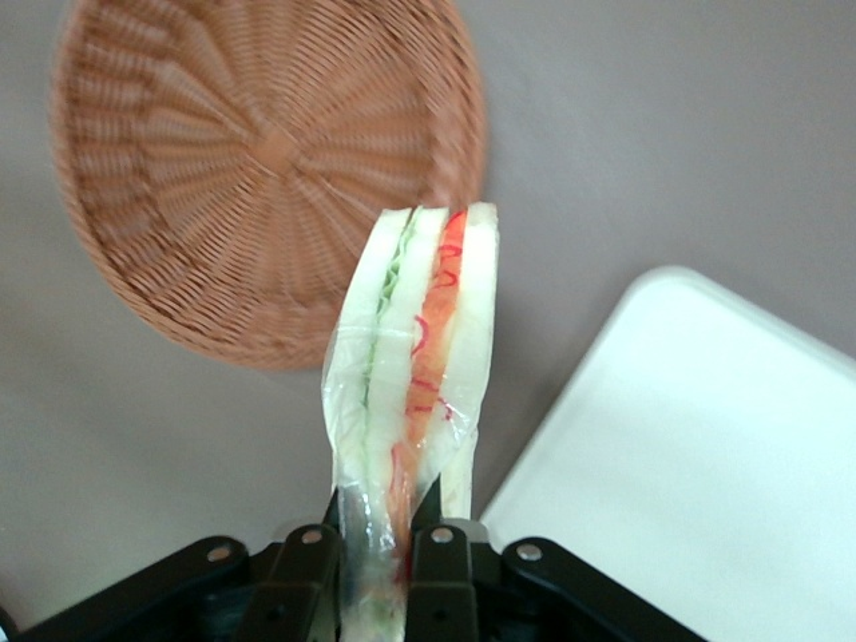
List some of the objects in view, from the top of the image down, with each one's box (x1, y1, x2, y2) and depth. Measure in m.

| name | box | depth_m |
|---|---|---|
| brown wicker basket | [52, 0, 486, 368] | 0.377 |
| white plastic tray | [483, 268, 856, 642] | 0.375 |

